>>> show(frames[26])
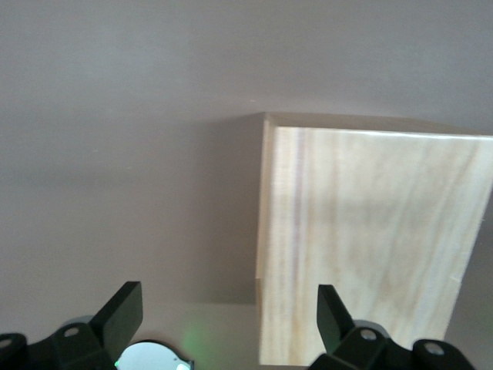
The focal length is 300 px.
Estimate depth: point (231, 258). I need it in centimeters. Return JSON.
{"result_cm": 61.8}
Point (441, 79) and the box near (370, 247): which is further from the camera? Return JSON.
{"result": "point (441, 79)"}
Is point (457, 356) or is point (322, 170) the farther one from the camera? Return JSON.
{"result": "point (322, 170)"}
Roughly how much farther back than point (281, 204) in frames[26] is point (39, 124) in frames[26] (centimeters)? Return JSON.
{"result_cm": 18.0}
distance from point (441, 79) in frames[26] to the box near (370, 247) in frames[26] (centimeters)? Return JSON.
{"result_cm": 34.7}
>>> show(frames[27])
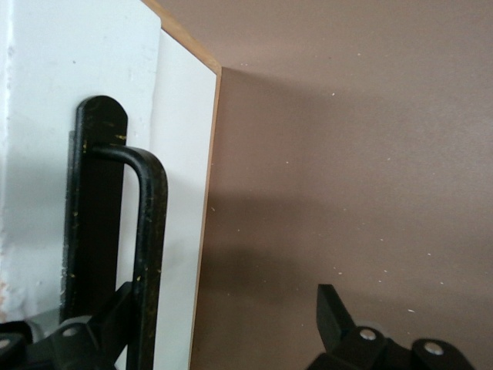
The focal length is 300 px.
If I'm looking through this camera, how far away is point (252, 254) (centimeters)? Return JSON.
{"result_cm": 28.0}
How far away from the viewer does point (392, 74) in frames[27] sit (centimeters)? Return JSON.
{"result_cm": 24.0}
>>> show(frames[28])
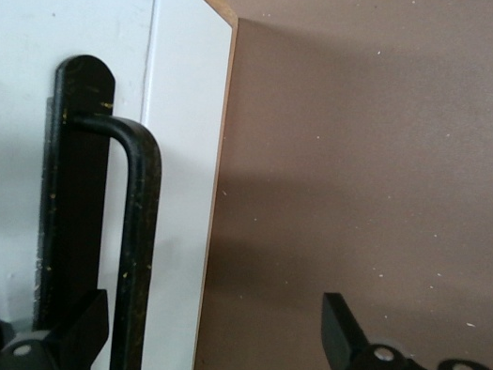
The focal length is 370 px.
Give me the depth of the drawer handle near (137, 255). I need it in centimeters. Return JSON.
{"result_cm": 13.3}
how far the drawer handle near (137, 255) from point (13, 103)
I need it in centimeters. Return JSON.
{"result_cm": 6.5}
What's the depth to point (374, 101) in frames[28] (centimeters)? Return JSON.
{"result_cm": 24.8}
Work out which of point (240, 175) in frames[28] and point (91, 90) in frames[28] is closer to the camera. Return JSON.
{"result": "point (91, 90) in frames[28]"}
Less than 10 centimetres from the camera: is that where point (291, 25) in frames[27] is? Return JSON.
{"result": false}
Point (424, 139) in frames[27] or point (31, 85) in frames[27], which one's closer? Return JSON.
{"result": "point (31, 85) in frames[27]"}
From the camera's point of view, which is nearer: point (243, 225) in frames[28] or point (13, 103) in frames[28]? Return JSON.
{"result": "point (13, 103) in frames[28]"}
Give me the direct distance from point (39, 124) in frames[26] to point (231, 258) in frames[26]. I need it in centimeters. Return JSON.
{"result_cm": 43.6}
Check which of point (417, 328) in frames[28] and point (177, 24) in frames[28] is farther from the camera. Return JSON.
{"result": "point (417, 328) in frames[28]"}
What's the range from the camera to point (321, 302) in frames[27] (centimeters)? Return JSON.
{"result_cm": 14.2}
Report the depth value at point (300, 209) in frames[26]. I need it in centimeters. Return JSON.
{"result_cm": 35.5}
